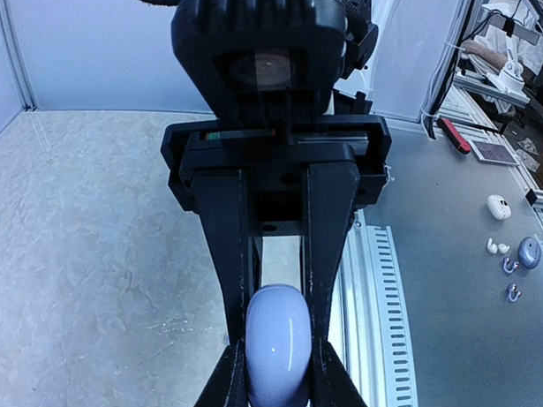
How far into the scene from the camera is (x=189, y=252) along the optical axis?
38.9 cm

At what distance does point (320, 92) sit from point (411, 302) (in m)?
0.360

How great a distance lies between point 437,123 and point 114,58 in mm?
772

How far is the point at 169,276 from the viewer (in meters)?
0.361

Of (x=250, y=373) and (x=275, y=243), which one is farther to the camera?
(x=275, y=243)

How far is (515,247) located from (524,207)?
0.143 metres

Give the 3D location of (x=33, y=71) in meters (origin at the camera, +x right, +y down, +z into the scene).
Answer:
(-0.617, -0.340, 0.595)

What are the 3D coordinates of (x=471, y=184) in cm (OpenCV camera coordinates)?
(39.4, -3.6, 52.7)

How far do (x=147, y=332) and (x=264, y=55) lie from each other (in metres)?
0.335

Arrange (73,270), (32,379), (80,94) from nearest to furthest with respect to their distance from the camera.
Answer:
(32,379), (73,270), (80,94)

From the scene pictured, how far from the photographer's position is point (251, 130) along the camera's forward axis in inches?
4.82

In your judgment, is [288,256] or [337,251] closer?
[337,251]

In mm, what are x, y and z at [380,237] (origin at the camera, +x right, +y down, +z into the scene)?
(156, 49, 425)

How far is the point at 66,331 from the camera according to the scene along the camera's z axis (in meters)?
0.292

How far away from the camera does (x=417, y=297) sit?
14.30 inches

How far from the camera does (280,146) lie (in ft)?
0.386

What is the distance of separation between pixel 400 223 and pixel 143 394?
0.411 metres

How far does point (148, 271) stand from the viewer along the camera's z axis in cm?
36.2

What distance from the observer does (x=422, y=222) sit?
17.73 inches

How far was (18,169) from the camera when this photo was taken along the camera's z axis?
1.507ft

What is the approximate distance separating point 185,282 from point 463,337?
359 mm

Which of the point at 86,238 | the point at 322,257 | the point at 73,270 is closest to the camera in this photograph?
the point at 322,257

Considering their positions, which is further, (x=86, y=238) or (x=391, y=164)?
(x=391, y=164)
